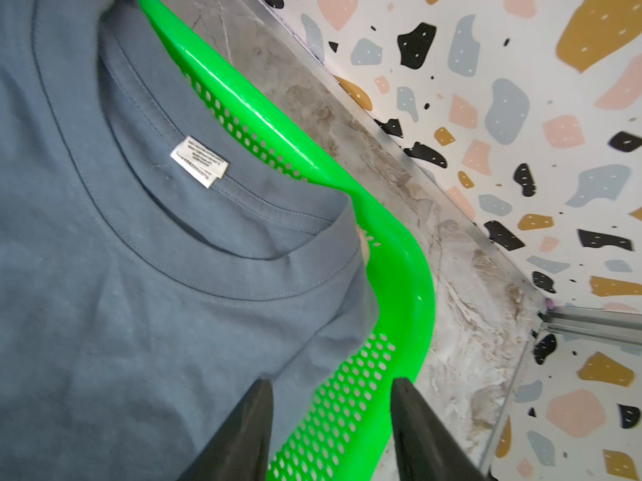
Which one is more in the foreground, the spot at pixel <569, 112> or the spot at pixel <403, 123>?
Looking at the spot at pixel <569, 112> and the spot at pixel <403, 123>, what sits nearer the lens is the spot at pixel <569, 112>.
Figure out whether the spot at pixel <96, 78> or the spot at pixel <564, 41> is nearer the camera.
Comparing the spot at pixel <564, 41> with the spot at pixel <96, 78>, the nearer to the camera is the spot at pixel <96, 78>.
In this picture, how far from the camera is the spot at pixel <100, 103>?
The spot at pixel <100, 103> appears at a camera distance of 14.4 centimetres.
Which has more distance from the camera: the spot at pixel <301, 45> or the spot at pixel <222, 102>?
Seen from the camera, of the spot at pixel <222, 102> and the spot at pixel <301, 45> the further one is the spot at pixel <301, 45>.
